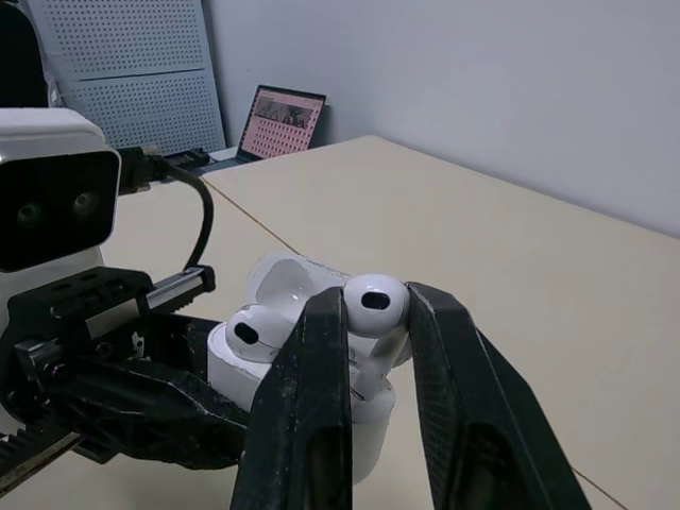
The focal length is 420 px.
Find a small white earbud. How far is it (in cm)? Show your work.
Location: (258, 332)
Opposite edges: (241, 357), (269, 309)
Span in pixels = √((269 − 241)² + (357 − 309)²) = 56 px
True span ≈ 1.4 cm
Distance from the camera = focal length × true span / span in pixels = 420 × 1.4 / 56 = 10.5 cm
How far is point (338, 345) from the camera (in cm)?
7.2
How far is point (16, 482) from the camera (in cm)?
11.1
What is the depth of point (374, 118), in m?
0.913
